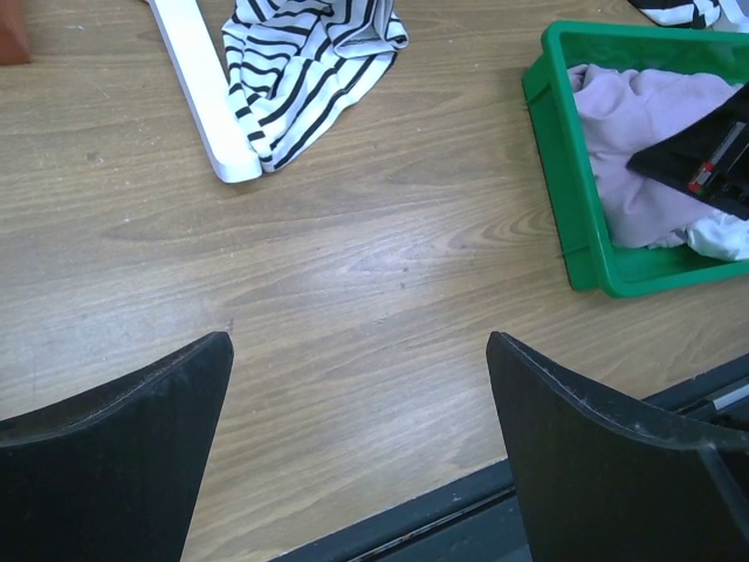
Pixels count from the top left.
If I wanted my jaws lined up with the pink fabric seen at (630, 110), how far would I slide sideways? -> right by 225 millimetres
How far across, left or right, is the green tray seen at (606, 262) from the jaws? -> right by 192 millimetres
If you want to line up with the white cloth seen at (306, 59), is it a left or a right move? -> left
How far does the hand need to go straight ahead to be even with the pink fabric seen at (630, 110)? -> 287 millimetres
